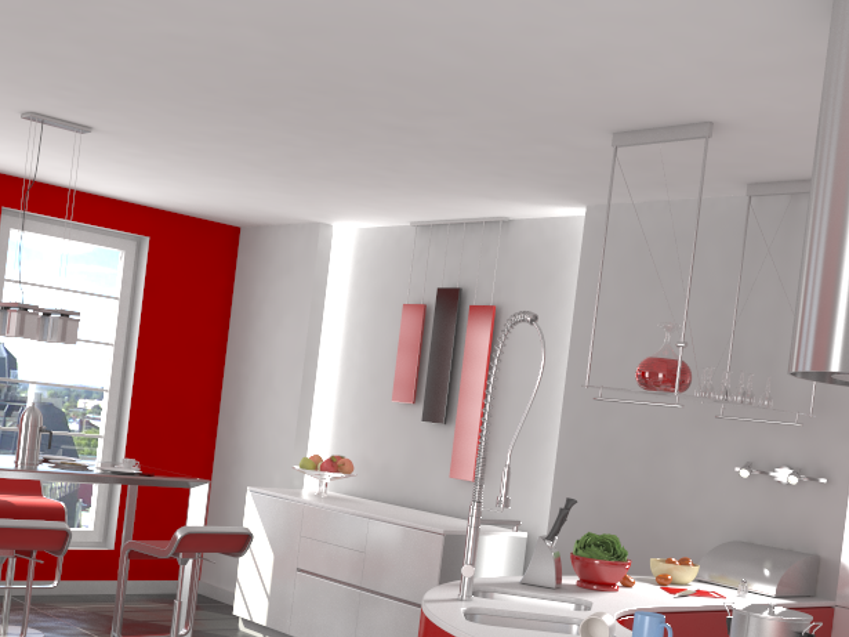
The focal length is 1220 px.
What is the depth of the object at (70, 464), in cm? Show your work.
Endpoints: (47, 463), (93, 466)
True size ≈ 22.0 cm
Size in the image = √((93 − 47)² + (466 − 463)²) = 46 px
Distance = focal length × true size ÷ size in the image = 1220 × 22.0 ÷ 46 = 583.5 cm
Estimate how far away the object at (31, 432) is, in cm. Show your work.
Endpoints: (36, 402), (29, 470)
True size ≈ 31.7 cm
Size in the image = √((36 − 29)² + (470 − 402)²) = 68 px
Distance = focal length × true size ÷ size in the image = 1220 × 31.7 ÷ 68 = 568.7 cm
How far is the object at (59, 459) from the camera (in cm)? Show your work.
Endpoints: (39, 459), (78, 460)
True size ≈ 19.3 cm
Size in the image = √((78 − 39)² + (460 − 459)²) = 39 px
Distance = focal length × true size ÷ size in the image = 1220 × 19.3 ÷ 39 = 603.7 cm
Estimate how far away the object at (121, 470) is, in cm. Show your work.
Endpoints: (96, 469), (140, 470)
True size ≈ 21.3 cm
Size in the image = √((140 − 96)² + (470 − 469)²) = 44 px
Distance = focal length × true size ÷ size in the image = 1220 × 21.3 ÷ 44 = 590.6 cm
